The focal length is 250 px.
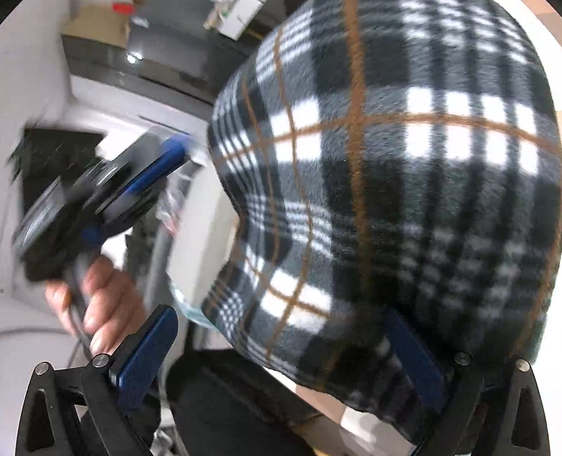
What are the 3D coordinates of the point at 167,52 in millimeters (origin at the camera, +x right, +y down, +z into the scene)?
(-900, -1402, 1455)

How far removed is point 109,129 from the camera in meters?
2.502

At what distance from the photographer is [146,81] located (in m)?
1.923

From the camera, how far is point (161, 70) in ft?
5.821

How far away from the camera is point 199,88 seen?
204.3cm

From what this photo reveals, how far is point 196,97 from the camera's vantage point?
2183 millimetres

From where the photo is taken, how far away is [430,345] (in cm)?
7.4

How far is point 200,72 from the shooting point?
5.607 ft

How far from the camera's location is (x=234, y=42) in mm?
1346
